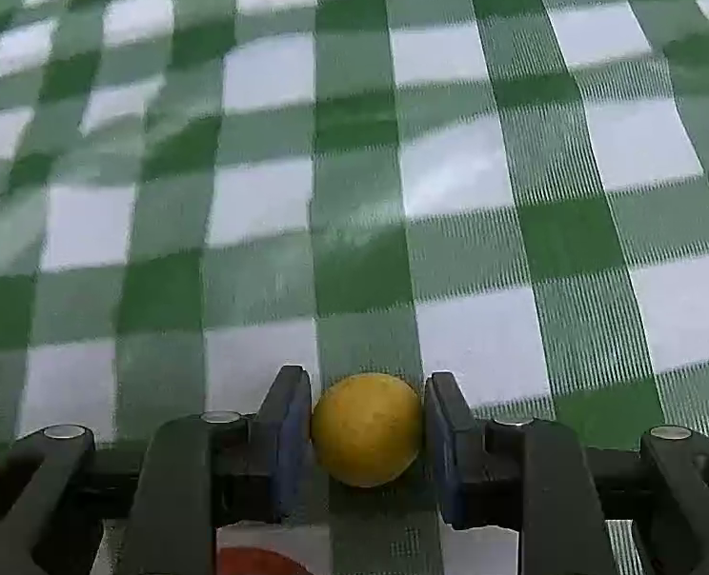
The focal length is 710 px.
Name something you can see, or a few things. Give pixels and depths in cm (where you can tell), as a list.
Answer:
- small yellow round fruit (366,427): 13.3 cm
- red-orange fruit (256,564)

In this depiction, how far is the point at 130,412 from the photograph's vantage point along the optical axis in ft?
0.647

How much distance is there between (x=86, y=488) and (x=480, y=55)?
0.675 feet

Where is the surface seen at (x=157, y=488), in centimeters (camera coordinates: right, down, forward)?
(-2.3, 2.4, 7.9)

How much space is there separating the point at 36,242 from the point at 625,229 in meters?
0.191

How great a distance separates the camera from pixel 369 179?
220 mm

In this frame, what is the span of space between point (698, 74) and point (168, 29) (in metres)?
0.209

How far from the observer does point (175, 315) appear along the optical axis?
20.9 centimetres

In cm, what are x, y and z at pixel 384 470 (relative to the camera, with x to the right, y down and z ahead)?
(0.6, 3.6, 13.5)

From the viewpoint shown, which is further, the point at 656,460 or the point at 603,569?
the point at 656,460

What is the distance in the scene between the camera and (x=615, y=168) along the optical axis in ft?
0.676

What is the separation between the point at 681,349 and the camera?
0.576 ft

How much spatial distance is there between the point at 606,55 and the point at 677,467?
18.8 cm

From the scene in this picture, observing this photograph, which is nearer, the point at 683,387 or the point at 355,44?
the point at 683,387

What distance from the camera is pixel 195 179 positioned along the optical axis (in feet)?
0.763

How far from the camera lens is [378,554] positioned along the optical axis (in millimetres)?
171

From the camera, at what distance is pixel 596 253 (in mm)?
194
